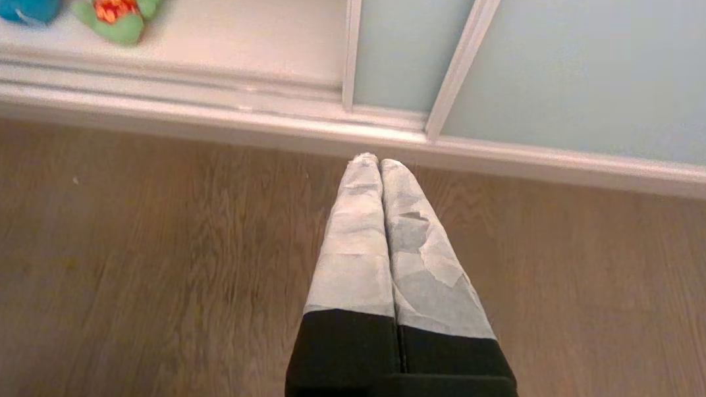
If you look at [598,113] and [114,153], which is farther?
[114,153]

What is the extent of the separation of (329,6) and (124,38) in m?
0.40

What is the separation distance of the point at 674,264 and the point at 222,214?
33.33 inches

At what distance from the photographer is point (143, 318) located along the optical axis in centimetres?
68.7

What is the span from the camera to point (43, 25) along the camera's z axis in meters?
0.78

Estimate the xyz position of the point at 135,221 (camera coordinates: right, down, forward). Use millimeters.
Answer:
(-393, 42, 747)

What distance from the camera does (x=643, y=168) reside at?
77.0cm

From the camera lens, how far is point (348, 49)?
61.0 cm

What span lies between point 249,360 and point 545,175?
63.5 centimetres

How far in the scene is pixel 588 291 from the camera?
76.8 cm

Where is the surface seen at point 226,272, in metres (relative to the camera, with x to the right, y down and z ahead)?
(-0.220, 0.128, 0.727)

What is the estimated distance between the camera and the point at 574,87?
1.971 ft

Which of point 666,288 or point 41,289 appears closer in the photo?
point 41,289

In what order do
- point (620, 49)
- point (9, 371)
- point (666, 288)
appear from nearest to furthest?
point (620, 49), point (9, 371), point (666, 288)

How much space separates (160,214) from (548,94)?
67.4 centimetres

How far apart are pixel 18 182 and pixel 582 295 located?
3.448 feet

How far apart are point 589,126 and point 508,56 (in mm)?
226

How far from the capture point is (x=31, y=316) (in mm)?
673

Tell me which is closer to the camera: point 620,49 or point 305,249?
point 620,49

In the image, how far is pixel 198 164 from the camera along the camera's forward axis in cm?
79.9

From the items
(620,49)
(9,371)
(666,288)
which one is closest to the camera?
(620,49)

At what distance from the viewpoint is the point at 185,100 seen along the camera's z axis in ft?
2.50

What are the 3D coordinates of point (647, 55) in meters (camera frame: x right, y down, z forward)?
(0.370, -0.180, 0.537)
